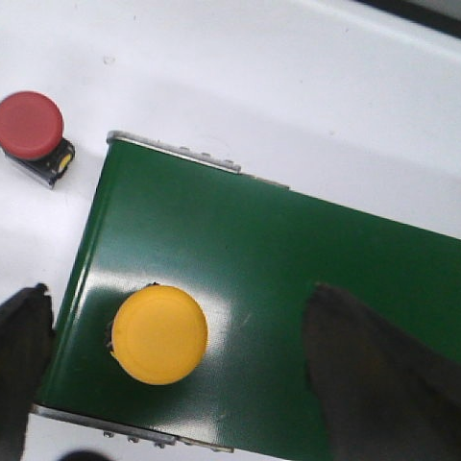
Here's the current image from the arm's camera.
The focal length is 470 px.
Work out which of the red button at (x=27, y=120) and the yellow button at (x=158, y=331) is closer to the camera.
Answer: the yellow button
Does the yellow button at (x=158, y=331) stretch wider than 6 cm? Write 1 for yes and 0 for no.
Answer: 0
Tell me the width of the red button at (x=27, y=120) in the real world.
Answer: about 3.8 cm
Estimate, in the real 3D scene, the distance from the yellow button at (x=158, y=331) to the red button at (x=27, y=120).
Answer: about 14.6 cm
